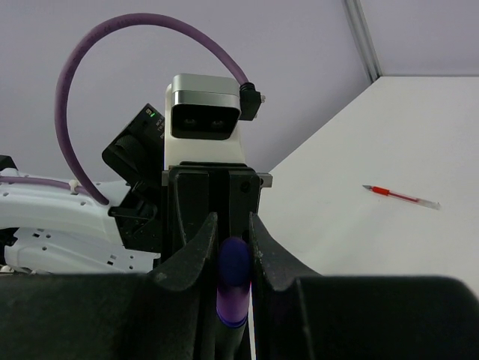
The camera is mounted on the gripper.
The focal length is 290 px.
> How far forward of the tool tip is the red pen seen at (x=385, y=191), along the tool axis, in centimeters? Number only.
23.7
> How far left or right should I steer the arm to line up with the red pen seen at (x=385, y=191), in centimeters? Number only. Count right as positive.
26.4
